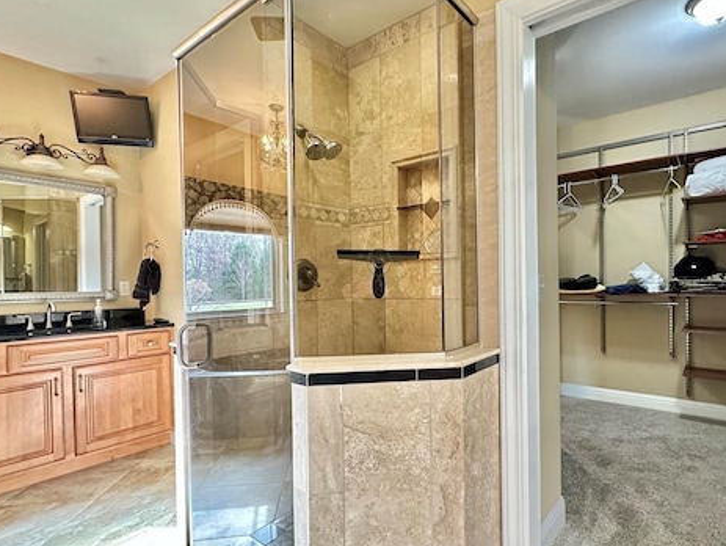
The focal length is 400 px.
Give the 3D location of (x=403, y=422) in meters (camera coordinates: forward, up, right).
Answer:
(1.08, -0.42, 0.12)

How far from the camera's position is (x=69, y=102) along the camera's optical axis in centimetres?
308

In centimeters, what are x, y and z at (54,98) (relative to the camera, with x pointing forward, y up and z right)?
(304, 119, -209)

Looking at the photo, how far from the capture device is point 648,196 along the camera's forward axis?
3.10 metres

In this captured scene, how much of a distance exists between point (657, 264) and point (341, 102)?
283 centimetres

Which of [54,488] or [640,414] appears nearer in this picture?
[54,488]

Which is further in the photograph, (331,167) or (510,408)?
(331,167)

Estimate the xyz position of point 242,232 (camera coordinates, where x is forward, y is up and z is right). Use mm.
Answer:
(1906, 177, -538)

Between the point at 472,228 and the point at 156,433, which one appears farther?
the point at 156,433

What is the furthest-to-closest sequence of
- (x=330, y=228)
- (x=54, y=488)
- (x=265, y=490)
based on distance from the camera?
(x=54, y=488)
(x=330, y=228)
(x=265, y=490)

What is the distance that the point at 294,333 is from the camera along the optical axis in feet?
4.79

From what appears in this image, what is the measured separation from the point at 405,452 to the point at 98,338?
2469mm

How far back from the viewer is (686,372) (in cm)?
281

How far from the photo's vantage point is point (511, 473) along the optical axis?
1216mm

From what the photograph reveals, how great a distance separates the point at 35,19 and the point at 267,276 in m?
2.15

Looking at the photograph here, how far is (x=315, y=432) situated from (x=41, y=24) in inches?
115

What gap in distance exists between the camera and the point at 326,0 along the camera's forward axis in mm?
1623

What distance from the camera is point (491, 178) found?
4.20 feet

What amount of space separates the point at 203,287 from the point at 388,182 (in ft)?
3.36

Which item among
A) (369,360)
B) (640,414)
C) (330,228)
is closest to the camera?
(369,360)

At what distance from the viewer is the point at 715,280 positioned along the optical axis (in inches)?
102

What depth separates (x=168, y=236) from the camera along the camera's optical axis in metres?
3.12

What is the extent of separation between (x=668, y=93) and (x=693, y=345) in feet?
6.47
